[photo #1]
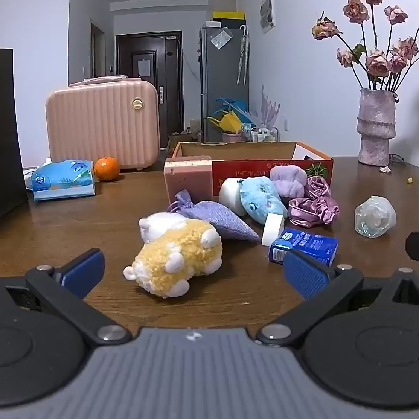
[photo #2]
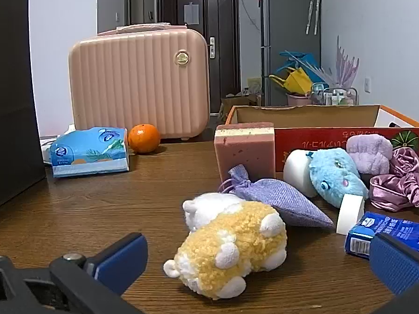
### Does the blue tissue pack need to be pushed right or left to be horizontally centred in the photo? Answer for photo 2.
Right.

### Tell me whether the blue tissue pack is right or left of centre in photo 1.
Right.

